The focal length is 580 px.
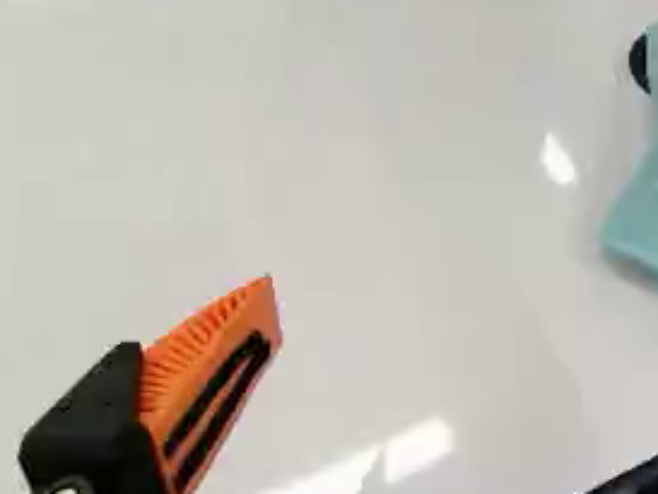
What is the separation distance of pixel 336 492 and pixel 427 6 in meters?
0.320

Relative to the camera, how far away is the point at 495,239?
0.946 feet

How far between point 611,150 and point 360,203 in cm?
14.5

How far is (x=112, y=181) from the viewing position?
0.373m

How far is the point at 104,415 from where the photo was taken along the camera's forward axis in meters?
0.133

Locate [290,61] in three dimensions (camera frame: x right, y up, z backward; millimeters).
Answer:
(-26, 125, -400)

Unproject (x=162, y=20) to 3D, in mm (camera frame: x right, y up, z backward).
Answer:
(-118, 167, -455)

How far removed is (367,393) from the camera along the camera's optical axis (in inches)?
10.41

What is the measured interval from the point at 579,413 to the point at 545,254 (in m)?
0.078

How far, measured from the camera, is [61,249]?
35.3cm

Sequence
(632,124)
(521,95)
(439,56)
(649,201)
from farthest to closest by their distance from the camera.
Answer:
1. (439,56)
2. (521,95)
3. (632,124)
4. (649,201)

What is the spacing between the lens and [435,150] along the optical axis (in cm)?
33.0

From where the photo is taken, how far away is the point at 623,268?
260mm

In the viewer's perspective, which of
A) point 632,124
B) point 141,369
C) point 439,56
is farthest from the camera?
point 439,56

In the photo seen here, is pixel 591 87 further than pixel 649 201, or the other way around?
pixel 591 87

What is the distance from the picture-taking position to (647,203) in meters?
0.247

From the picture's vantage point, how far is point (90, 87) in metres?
0.428

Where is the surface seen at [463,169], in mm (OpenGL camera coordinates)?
(74, 42, -317)

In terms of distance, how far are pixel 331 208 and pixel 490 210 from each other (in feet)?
0.282

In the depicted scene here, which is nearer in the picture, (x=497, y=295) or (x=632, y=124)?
(x=497, y=295)

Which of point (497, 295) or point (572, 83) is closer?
point (497, 295)

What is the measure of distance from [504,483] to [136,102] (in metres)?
0.320

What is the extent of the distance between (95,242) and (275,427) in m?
0.150
